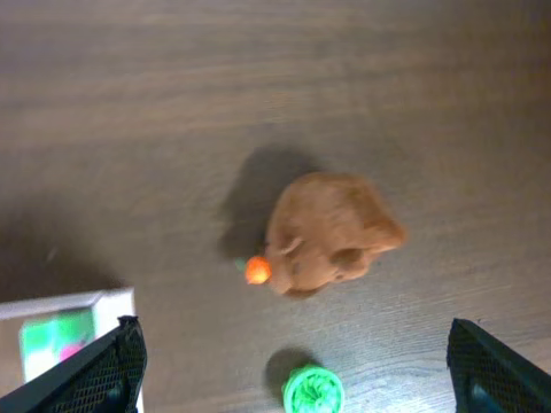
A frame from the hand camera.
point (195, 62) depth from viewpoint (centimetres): 37
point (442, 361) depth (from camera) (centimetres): 37
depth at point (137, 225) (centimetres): 33
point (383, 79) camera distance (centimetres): 42
